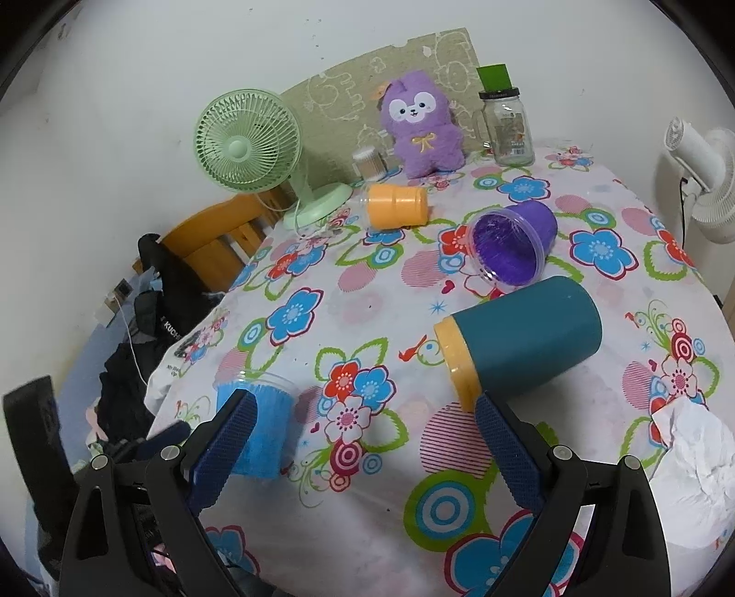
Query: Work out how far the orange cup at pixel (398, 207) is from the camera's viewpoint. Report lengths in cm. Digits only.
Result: 34.4
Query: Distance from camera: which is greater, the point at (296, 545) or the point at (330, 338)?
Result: point at (330, 338)
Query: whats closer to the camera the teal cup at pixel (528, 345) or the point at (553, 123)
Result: teal cup at pixel (528, 345)
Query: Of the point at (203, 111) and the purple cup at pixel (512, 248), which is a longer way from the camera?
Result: point at (203, 111)
